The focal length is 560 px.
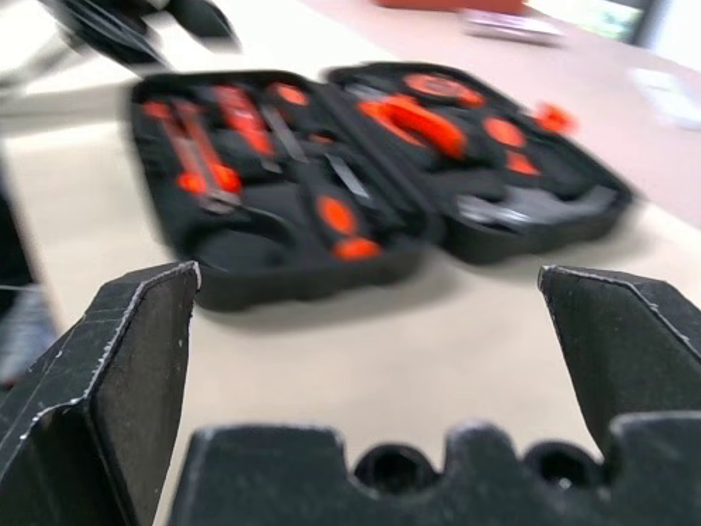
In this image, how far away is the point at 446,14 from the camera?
79.4 centimetres

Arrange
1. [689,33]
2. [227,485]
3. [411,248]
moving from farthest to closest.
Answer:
[689,33] > [411,248] > [227,485]

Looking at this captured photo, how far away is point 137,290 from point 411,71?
44.8cm

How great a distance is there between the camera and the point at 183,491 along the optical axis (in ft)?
0.148

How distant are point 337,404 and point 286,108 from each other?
0.243 m

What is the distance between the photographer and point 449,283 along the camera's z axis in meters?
0.298

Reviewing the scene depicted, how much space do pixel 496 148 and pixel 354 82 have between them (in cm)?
14.5

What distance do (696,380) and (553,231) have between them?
27.3 cm

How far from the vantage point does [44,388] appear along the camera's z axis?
58 millimetres

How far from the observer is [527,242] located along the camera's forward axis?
31.6cm

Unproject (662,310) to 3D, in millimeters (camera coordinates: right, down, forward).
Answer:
(40, 6, 72)

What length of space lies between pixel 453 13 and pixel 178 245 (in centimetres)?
66.2

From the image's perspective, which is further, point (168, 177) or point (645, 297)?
point (168, 177)

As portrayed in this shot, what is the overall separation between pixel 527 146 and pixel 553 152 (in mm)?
18

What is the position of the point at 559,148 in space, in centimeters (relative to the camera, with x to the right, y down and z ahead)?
(14.4, -8.0, 38.7)

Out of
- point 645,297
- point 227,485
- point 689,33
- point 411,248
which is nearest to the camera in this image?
point 227,485

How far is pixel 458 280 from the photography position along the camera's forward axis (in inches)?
11.86

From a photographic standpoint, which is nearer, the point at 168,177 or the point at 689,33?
the point at 168,177

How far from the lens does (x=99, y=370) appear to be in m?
0.060

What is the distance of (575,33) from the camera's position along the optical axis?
2.725ft

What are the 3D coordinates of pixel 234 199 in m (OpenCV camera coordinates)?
(-0.064, -0.036, 0.304)

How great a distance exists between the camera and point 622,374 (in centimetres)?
7.8

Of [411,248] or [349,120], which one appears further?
[349,120]
